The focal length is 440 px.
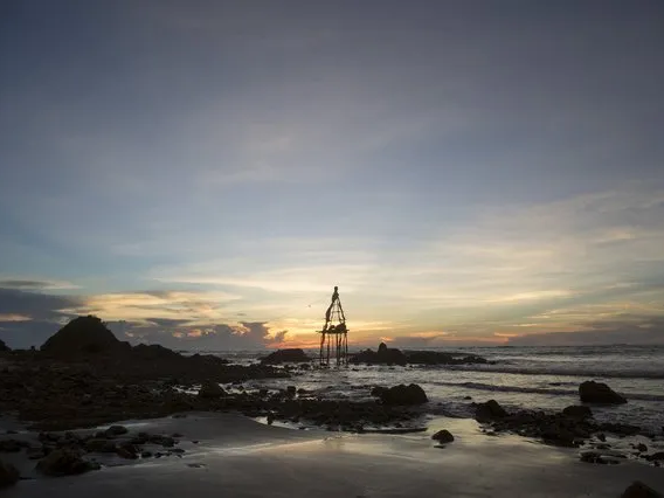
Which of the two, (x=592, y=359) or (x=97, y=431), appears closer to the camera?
(x=97, y=431)

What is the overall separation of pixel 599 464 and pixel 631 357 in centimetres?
8184

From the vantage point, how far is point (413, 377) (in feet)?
158

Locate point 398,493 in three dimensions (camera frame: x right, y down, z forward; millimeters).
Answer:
(1229, 4551, 8209)

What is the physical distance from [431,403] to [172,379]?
21.8 metres

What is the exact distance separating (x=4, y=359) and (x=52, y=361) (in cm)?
332

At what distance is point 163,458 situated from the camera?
32.9ft

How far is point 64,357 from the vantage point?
138 ft

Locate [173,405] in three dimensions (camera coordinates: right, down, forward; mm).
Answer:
(-6579, 6511, 18581)

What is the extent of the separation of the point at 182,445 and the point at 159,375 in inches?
1249

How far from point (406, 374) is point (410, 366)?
23.8 m

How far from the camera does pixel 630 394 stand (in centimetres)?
2805

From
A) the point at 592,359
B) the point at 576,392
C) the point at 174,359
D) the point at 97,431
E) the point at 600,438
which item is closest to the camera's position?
the point at 97,431

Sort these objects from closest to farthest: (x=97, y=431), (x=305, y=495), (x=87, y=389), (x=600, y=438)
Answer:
(x=305, y=495)
(x=97, y=431)
(x=600, y=438)
(x=87, y=389)

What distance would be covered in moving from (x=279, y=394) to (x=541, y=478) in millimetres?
19768

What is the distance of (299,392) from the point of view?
1181 inches

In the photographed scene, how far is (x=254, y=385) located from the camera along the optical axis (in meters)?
36.5

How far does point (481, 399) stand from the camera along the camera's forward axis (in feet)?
87.6

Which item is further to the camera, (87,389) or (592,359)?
(592,359)

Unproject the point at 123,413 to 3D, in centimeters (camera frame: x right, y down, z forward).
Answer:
(-791, 625, 1700)

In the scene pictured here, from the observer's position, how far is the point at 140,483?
26.4ft

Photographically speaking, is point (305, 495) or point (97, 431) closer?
point (305, 495)

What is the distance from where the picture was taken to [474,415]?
67.1 ft
